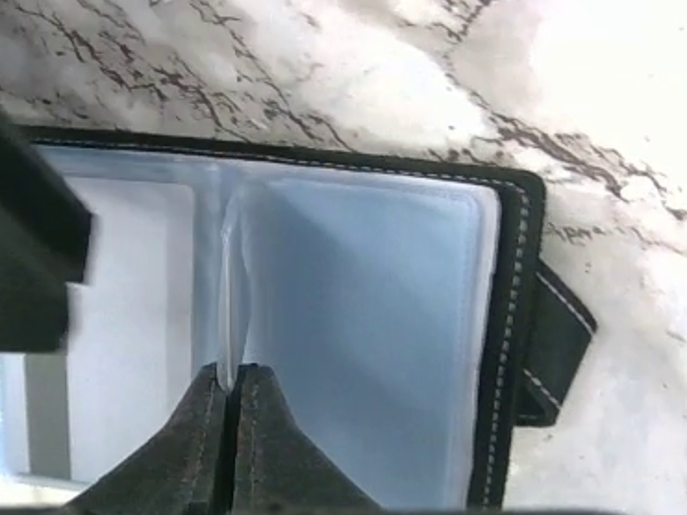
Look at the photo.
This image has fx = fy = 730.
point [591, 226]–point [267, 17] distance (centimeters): 9
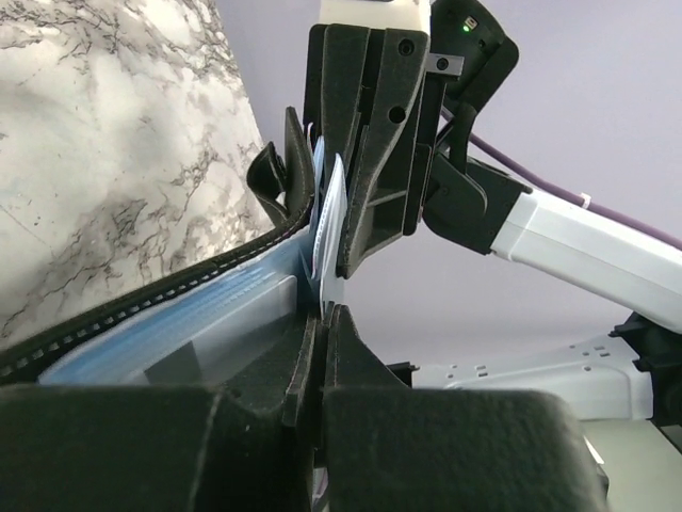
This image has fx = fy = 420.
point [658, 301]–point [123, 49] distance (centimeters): 44
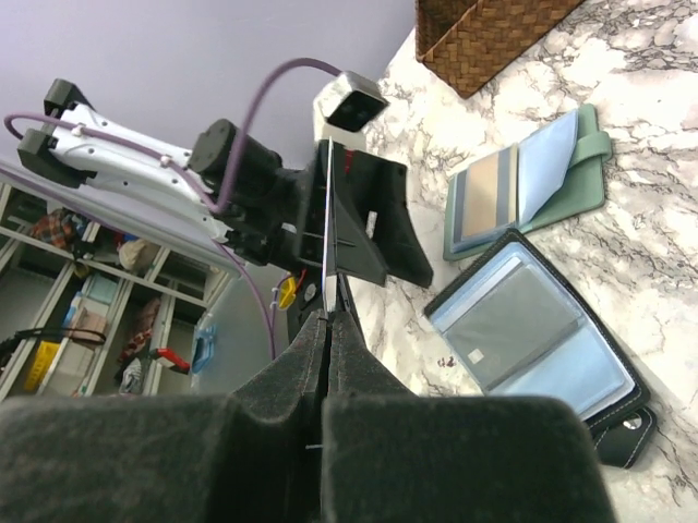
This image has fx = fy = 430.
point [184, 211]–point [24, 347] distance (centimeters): 207
